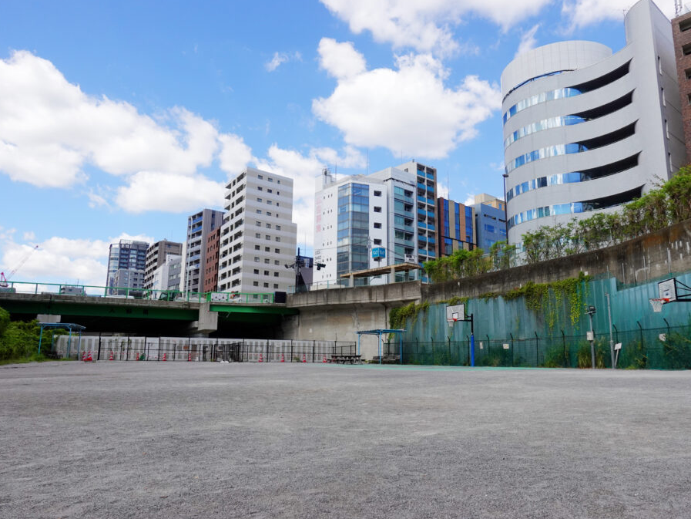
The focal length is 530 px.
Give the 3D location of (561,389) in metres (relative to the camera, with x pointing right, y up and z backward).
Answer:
(4.85, -2.93, -11.66)

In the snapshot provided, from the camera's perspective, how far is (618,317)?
2688 centimetres

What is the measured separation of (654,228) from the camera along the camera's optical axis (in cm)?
2788

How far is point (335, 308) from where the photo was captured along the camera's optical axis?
54455 millimetres

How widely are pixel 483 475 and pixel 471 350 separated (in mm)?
33360

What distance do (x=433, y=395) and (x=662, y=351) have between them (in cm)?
1756

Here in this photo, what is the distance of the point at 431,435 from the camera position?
612 cm

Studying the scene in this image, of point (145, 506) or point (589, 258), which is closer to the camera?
point (145, 506)

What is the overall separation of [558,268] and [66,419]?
3053 cm

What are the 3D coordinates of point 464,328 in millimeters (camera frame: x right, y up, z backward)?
(8900, -5199, -39084)

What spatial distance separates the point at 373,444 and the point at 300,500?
209cm

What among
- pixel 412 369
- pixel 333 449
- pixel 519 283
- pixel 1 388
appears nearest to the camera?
pixel 333 449

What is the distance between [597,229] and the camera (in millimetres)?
31860

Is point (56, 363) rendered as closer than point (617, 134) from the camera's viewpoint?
Yes

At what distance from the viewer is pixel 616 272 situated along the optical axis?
93.2 feet

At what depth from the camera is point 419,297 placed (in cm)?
4630

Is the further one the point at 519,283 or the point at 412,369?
the point at 519,283

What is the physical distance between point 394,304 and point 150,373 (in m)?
31.0

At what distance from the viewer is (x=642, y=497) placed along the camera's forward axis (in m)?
3.58

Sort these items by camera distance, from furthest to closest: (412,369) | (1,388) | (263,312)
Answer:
(263,312) → (412,369) → (1,388)

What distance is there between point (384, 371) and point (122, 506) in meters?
21.3

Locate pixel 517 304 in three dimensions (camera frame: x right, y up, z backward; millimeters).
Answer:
(11510, -3047, -34796)

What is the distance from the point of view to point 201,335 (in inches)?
2299
